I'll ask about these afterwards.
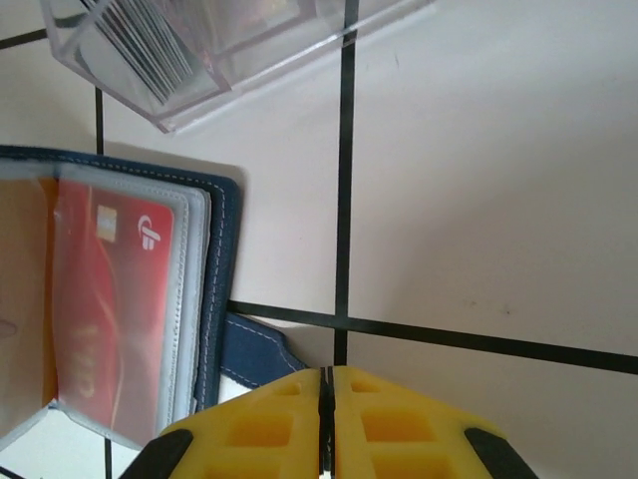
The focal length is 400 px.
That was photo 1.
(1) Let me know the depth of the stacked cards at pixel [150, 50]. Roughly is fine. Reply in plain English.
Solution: The distance between the lens and the stacked cards at pixel [150, 50] is 4 in.
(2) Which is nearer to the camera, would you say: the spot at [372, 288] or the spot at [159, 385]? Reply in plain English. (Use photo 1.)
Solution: Between the spot at [372, 288] and the spot at [159, 385], the one more in the foreground is the spot at [372, 288].
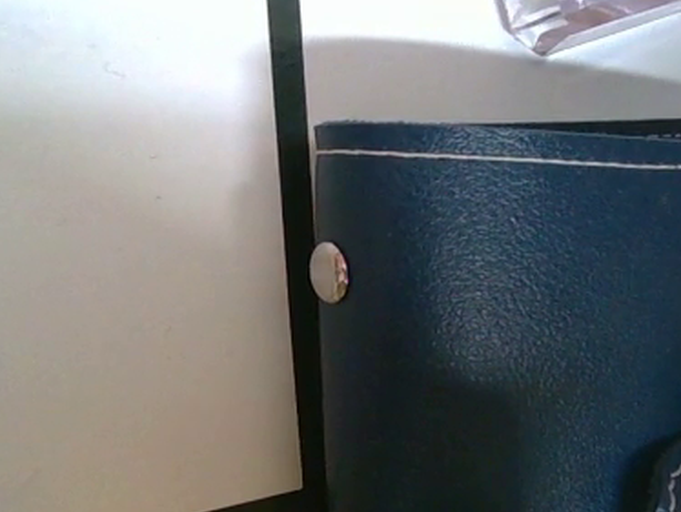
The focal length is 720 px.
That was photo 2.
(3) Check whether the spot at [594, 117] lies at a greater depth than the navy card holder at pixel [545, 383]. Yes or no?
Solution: yes
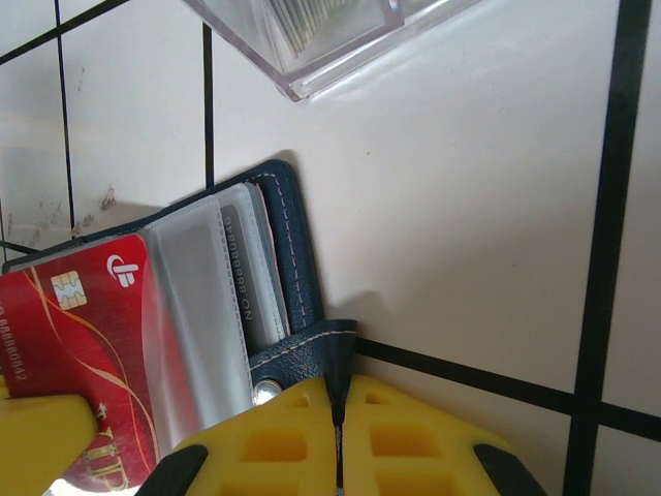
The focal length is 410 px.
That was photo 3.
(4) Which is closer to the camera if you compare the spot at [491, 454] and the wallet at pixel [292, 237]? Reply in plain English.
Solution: Weighing the spot at [491, 454] against the wallet at pixel [292, 237] for camera distance, the nearer is the spot at [491, 454].
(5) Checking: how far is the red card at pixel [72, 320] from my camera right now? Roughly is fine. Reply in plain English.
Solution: From the viewpoint of this photo, the red card at pixel [72, 320] is 5 in away.
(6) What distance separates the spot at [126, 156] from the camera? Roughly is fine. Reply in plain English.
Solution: Relative to the camera, the spot at [126, 156] sits at a depth of 6 in.
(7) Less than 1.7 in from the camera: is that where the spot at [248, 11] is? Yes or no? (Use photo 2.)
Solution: no
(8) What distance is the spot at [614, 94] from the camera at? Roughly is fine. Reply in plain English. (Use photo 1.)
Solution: Looking through the camera, the spot at [614, 94] is about 3 in away.
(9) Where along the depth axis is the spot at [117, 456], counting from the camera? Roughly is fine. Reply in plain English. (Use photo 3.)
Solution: The distance between the lens and the spot at [117, 456] is 5 in.
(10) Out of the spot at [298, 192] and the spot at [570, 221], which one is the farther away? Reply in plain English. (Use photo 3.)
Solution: Of the spot at [298, 192] and the spot at [570, 221], the more distant from the viewpoint is the spot at [298, 192].
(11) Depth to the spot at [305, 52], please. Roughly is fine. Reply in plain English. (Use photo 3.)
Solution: The spot at [305, 52] has a depth from the camera of 3 in.
